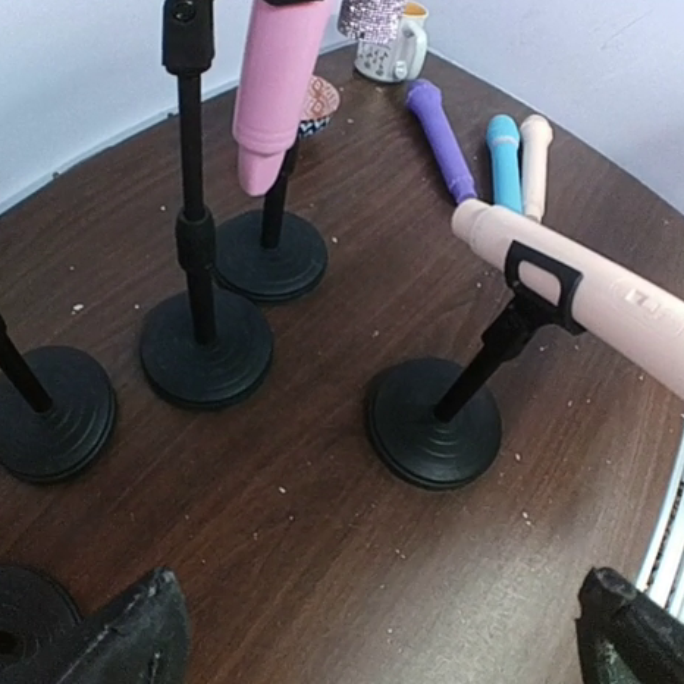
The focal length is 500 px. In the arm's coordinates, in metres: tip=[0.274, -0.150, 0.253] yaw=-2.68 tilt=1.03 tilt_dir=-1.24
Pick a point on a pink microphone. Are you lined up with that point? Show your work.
Pink microphone: pixel (285, 34)
Where the gripper would land if it went straight down: (308, 625)
Gap right in the picture: about -0.046 m
Gap up in the picture: about 0.188 m
Picture right, in the arm's axes = (cos(yaw), sin(yaw)) = (cos(-2.68), sin(-2.68)) = (-0.895, -0.445)
Picture up, in the arm's axes = (-sin(yaw), cos(yaw)) = (0.445, -0.895)
Move = gap right * picture right + gap up * picture up = -0.046 * (-0.895, -0.445) + 0.188 * (0.445, -0.895) = (0.125, -0.148) m
Goal = tip + move = (0.274, -0.150) + (0.125, -0.148) = (0.399, -0.298) m
Length of the move = sqrt(0.125^2 + (-0.148)^2) = 0.194 m
Lined up (within 0.02 m)? 0.194 >= 0.02, so no
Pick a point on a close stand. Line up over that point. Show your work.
Close stand: pixel (432, 411)
Where the gripper would land if it went straight down: (308, 625)
Gap right in the picture: about 0.086 m
Gap up in the picture: about 0.163 m
Picture right, in the arm's axes = (cos(yaw), sin(yaw)) = (cos(-2.68), sin(-2.68)) = (-0.895, -0.445)
Picture up, in the arm's axes = (-sin(yaw), cos(yaw)) = (0.445, -0.895)
Move = gap right * picture right + gap up * picture up = 0.086 * (-0.895, -0.445) + 0.163 * (0.445, -0.895) = (-0.004, -0.184) m
Goal = tip + move = (0.274, -0.150) + (-0.004, -0.184) = (0.270, -0.334) m
Length of the move = sqrt((-0.004)^2 + (-0.184)^2) = 0.184 m
Already lined up (within 0.02 m)? 0.184 >= 0.02, so no
